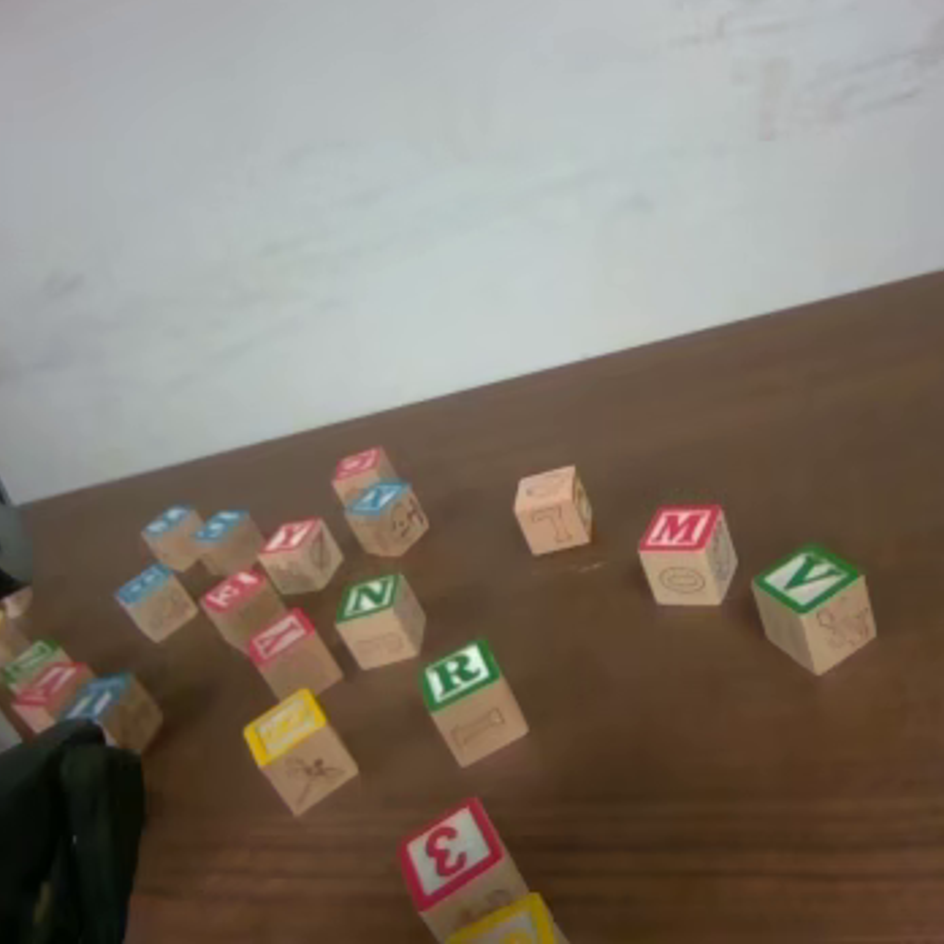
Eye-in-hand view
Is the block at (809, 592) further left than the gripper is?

No

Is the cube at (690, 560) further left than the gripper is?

No

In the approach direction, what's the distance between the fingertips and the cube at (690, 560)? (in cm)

24.2 cm

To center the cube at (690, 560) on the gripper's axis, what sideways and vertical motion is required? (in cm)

Right by 5.8 cm, down by 12.0 cm

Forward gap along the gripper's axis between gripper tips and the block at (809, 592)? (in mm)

194 mm

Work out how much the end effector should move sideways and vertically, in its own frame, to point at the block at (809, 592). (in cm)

Right by 9.3 cm, down by 10.4 cm

